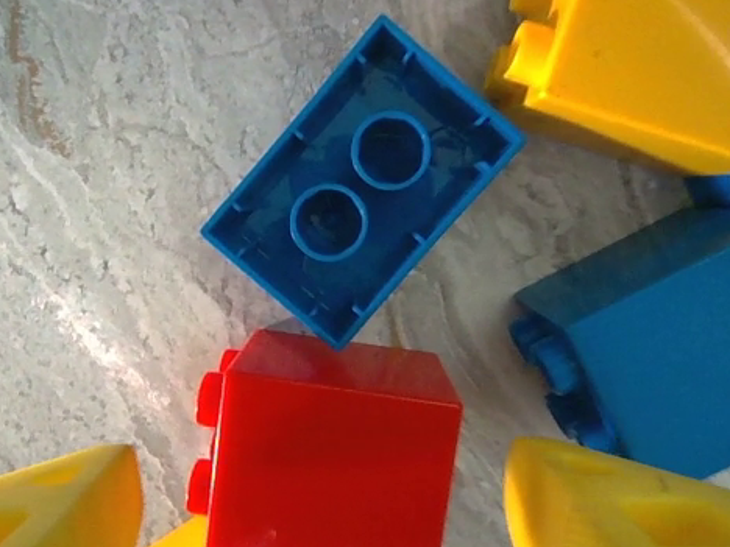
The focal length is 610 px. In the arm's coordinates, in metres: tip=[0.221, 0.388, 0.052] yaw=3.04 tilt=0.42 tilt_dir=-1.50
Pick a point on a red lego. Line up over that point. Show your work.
Red lego: at (326, 474)
Spot straight below the gripper: (325, 462)
Error right in the picture ≈ 0.000 m
Error up in the picture ≈ -0.002 m
Picture right, in the arm's axes = (cos(yaw), sin(yaw)) = (cos(3.04), sin(3.04)) = (-0.995, 0.101)
Picture up, in the arm's axes = (-sin(yaw), cos(yaw)) = (-0.101, -0.995)
Move = error right × picture right + error up × picture up = 0.000 × (-0.995, 0.101) + (-0.002) × (-0.101, -0.995) = (0.000, 0.002) m
Target = tip + move = (0.221, 0.388) + (0.000, 0.002) = (0.221, 0.390) m
Length of the move = √(0.000² + 0.002²) = 0.002 m
Already lined up (within 0.02 m)? 0.002 < 0.02, so yes
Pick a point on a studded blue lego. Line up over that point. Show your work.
Studded blue lego: at (393, 147)
Spot straight below the gripper: (325, 462)
Error right in the picture ≈ 0.012 m
Error up in the picture ≈ 0.050 m
Picture right, in the arm's axes = (cos(yaw), sin(yaw)) = (cos(3.04), sin(3.04)) = (-0.995, 0.101)
Picture up, in the arm's axes = (-sin(yaw), cos(yaw)) = (-0.101, -0.995)
Move = error right × picture right + error up × picture up = 0.012 × (-0.995, 0.101) + 0.050 × (-0.101, -0.995) = (-0.017, -0.049) m
Target = tip + move = (0.221, 0.388) + (-0.017, -0.049) = (0.204, 0.339) m
Length of the move = √((-0.017)² + (-0.049)²) = 0.052 m
Already lined up (within 0.02 m)? 0.052 ≥ 0.02, so no
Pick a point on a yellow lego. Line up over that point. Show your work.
Yellow lego: at (660, 49)
Spot straight below the gripper: (325, 462)
Error right in the picture ≈ 0.051 m
Error up in the picture ≈ 0.062 m
Picture right, in the arm's axes = (cos(yaw), sin(yaw)) = (cos(3.04), sin(3.04)) = (-0.995, 0.101)
Picture up, in the arm's axes = (-sin(yaw), cos(yaw)) = (-0.101, -0.995)
Move = error right × picture right + error up × picture up = 0.051 × (-0.995, 0.101) + 0.062 × (-0.101, -0.995) = (-0.057, -0.057) m
Target = tip + move = (0.221, 0.388) + (-0.057, -0.057) = (0.164, 0.331) m
Length of the move = √((-0.057)² + (-0.057)²) = 0.081 m
Already lined up (within 0.02 m)? 0.081 ≥ 0.02, so no
